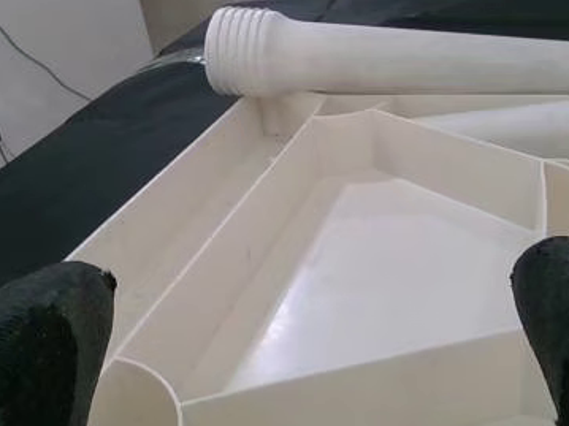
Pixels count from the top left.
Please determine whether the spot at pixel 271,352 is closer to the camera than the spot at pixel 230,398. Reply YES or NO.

NO.

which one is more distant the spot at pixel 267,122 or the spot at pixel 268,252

spot at pixel 267,122

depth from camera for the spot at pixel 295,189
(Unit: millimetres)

286

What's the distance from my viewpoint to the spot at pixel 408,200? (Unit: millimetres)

280

